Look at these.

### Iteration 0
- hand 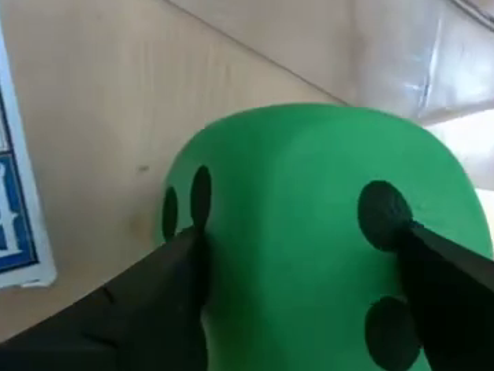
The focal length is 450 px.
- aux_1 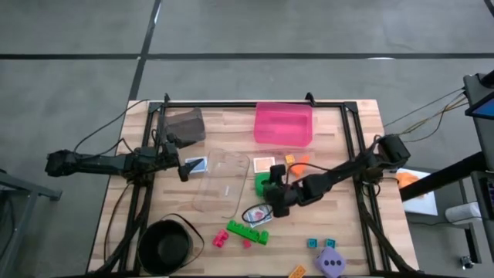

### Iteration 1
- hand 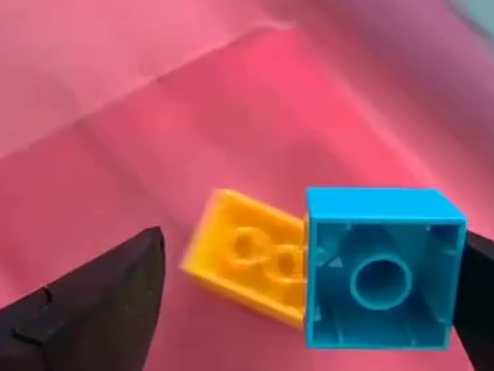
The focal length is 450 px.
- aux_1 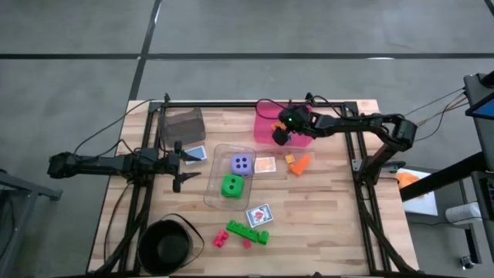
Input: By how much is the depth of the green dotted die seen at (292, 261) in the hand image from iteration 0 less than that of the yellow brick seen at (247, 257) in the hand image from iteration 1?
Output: 65 mm
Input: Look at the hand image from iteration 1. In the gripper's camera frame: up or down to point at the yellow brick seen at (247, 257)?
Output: down
